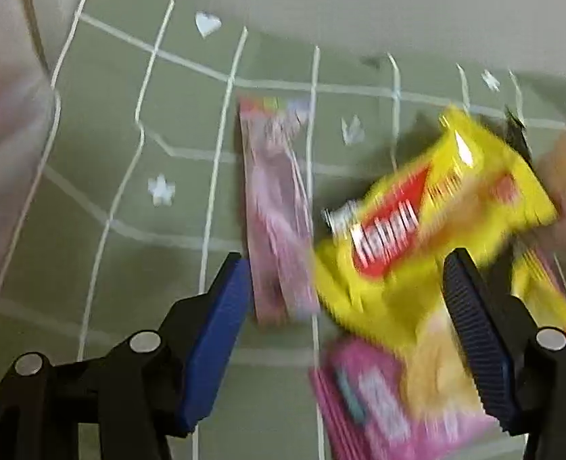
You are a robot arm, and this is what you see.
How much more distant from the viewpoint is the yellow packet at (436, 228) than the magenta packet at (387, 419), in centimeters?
3.3 cm
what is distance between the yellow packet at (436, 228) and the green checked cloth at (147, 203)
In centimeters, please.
13.6 cm
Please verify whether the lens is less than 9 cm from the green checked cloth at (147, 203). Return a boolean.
false
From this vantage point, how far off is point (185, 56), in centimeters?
20.7 cm
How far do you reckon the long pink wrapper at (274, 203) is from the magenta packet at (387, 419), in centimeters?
10.8 cm
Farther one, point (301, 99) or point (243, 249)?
point (301, 99)
